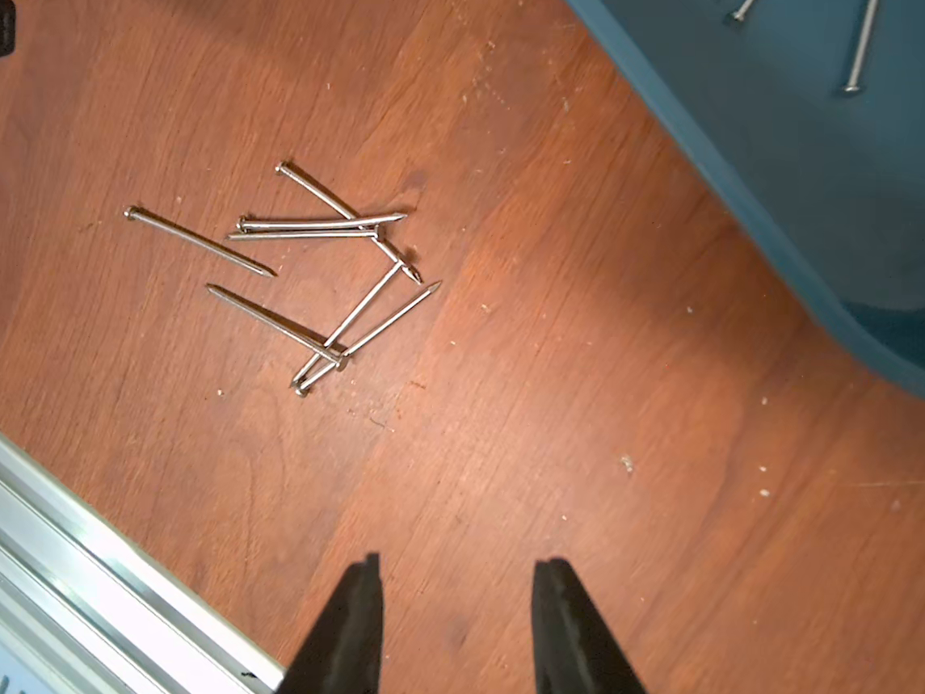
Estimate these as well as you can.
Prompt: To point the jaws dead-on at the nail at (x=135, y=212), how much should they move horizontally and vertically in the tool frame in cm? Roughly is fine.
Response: 15 cm left / 1 cm up

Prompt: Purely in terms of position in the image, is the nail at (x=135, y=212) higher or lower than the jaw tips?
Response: higher

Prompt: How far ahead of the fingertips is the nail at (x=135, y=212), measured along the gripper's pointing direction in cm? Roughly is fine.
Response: 16 cm

